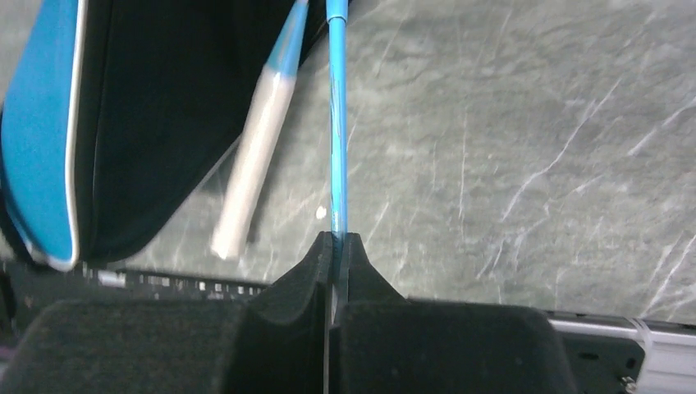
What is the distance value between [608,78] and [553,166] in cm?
7.1

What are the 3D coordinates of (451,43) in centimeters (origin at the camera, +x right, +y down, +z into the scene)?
(7.1, -11.1, 26.1)

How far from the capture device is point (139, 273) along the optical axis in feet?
1.143

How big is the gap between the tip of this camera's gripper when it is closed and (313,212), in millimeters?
163

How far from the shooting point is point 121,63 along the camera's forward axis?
0.166m

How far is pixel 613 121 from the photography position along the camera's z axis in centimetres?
26.2

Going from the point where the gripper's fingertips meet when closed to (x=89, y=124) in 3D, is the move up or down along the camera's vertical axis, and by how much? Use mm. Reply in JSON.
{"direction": "up", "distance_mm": 51}

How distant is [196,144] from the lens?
246 mm

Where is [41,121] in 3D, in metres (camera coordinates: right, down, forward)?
(-0.147, -0.035, 0.165)

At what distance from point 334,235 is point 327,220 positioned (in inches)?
6.84

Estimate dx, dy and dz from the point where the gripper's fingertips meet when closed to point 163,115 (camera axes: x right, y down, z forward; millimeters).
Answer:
(-106, -66, 58)

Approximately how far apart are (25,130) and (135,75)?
6.0cm

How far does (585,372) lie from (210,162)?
36.2 centimetres

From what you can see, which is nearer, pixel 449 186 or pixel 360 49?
pixel 360 49

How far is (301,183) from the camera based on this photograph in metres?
0.304

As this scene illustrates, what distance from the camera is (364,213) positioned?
0.304m

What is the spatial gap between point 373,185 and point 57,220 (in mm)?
206

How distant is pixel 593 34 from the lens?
0.248 metres

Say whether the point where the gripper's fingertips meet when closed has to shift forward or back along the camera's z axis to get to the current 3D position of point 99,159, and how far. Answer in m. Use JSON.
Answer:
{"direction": "forward", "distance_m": 0.024}

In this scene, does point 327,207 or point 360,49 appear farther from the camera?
point 327,207

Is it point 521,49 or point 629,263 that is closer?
point 521,49

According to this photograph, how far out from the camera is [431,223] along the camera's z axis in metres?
0.300

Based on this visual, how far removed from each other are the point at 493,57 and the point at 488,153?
2.77 inches

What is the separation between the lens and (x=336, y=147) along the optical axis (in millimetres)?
147

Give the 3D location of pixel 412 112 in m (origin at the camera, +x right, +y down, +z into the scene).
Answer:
(0.045, -0.064, 0.277)
